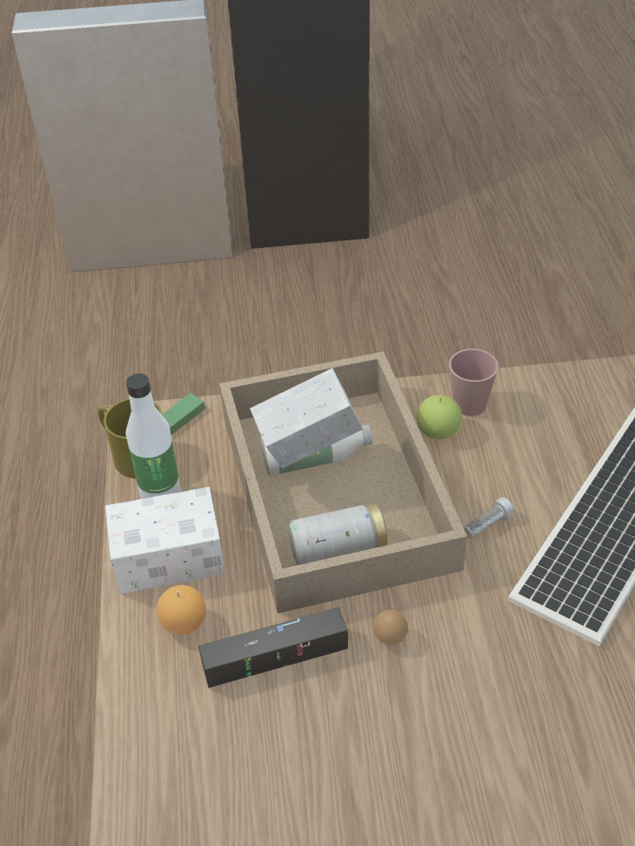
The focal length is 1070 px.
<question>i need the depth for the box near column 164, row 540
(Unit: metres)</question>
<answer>1.42 meters</answer>
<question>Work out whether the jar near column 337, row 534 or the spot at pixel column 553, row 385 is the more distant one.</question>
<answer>the spot at pixel column 553, row 385</answer>
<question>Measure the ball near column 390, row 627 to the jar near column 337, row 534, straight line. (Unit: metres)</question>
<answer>0.15 meters</answer>
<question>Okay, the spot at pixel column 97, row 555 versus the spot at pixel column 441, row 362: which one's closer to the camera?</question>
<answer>the spot at pixel column 97, row 555</answer>
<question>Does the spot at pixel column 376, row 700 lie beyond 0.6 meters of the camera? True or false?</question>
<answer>true</answer>
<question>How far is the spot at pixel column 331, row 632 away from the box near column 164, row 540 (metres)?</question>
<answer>0.25 meters</answer>
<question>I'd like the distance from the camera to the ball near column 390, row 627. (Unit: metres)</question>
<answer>1.35 meters</answer>
